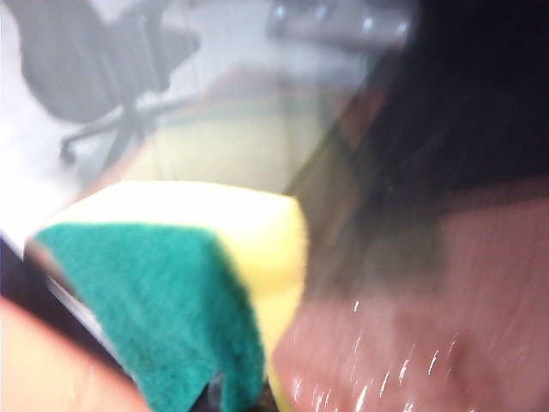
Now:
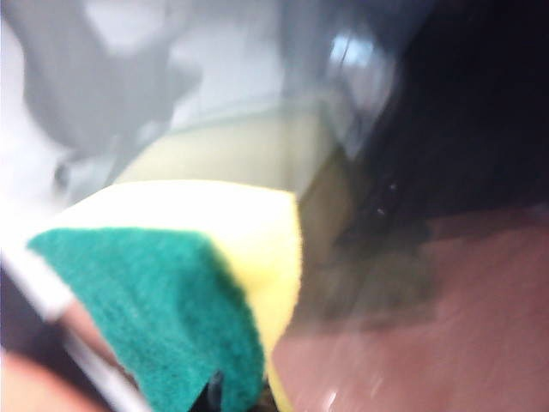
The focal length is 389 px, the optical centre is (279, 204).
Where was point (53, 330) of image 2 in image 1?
[18, 264]
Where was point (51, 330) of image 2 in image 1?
[17, 265]
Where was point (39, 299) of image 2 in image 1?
[6, 236]
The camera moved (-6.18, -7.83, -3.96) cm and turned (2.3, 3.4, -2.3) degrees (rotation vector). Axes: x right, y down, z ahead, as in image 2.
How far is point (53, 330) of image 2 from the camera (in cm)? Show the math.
Same point in image 1: (18, 264)
Lens distortion: small
Without the rotation = (18, 264) rotated by (-2.3, -3.4, 2.3) degrees = (-22, 272)
Parallax in x = -22 - 53 = -75 px
Pixels from centre = -22 - 279 = -301 px
Depth = (focal length * move right - pixels from centre * move ahead) / parallax = (389 * (-6.18) - (-301) * (-3.96)) / (-75) = (-2404.02 - 1191.96) / (-75) = -3595.98 / (-75) = 47.9 cm
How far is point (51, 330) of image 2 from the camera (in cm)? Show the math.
Same point in image 1: (17, 265)
Lens distortion: small
Without the rotation = (17, 265) rotated by (-2.3, -3.4, 2.3) degrees = (-23, 273)
Parallax in x = -23 - 51 = -74 px
Pixels from centre = -23 - 279 = -302 px
Depth = (focal length * move right - pixels from centre * move ahead) / parallax = (389 * (-6.18) - (-302) * (-3.96)) / (-74) = (-2404.02 - 1195.92) / (-74) = -3599.94 / (-74) = 48.6 cm
